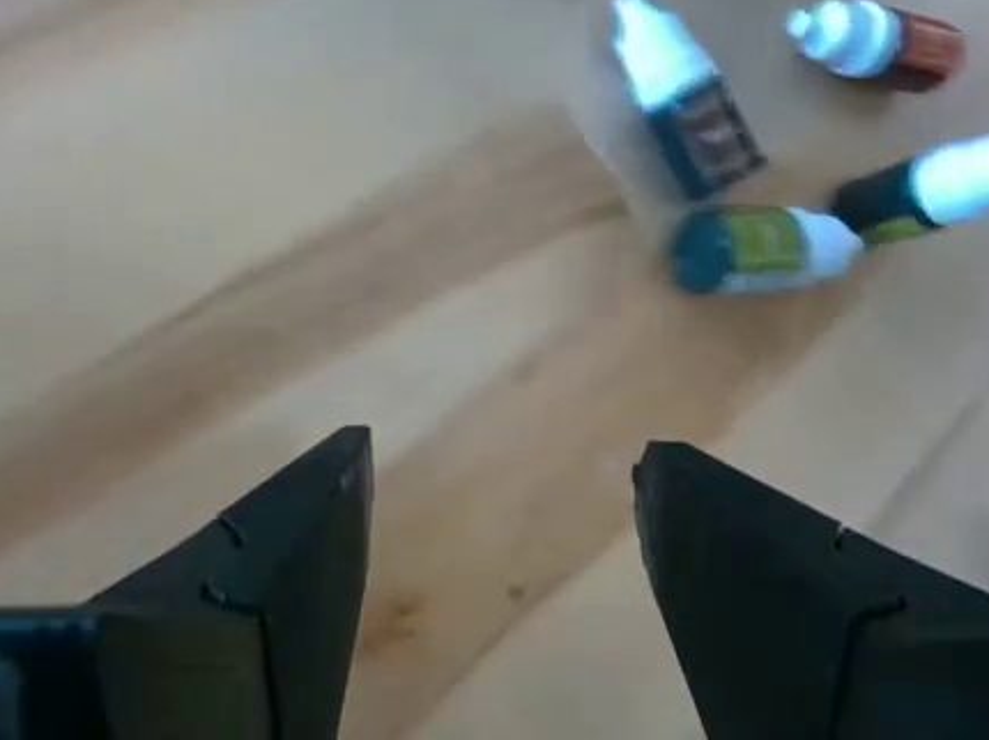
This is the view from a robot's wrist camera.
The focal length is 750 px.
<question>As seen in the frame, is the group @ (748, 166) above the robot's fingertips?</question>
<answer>Yep.</answer>
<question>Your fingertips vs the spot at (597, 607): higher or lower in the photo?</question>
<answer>Higher.</answer>
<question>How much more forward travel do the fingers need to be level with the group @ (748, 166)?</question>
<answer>Approx. 7.3 cm.</answer>
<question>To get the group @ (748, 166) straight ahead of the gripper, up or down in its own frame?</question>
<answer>Up.</answer>
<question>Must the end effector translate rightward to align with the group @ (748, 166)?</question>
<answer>Yep</answer>
